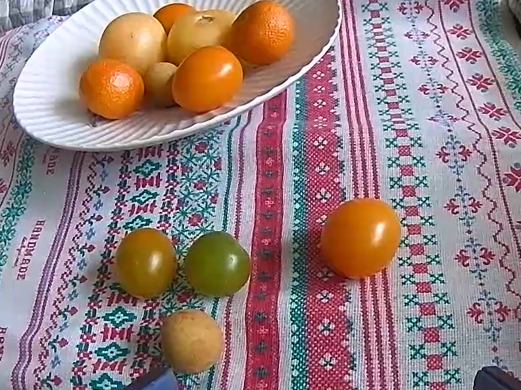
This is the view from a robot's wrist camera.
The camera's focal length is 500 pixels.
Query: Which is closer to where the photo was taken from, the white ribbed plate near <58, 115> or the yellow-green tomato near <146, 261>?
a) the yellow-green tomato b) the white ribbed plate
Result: a
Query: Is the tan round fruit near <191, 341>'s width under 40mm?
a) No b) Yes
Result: b
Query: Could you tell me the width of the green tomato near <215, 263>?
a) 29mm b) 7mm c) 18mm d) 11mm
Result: a
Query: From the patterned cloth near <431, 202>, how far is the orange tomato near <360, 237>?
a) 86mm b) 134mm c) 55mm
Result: c
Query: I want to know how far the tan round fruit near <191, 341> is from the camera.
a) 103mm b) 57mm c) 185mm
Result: c
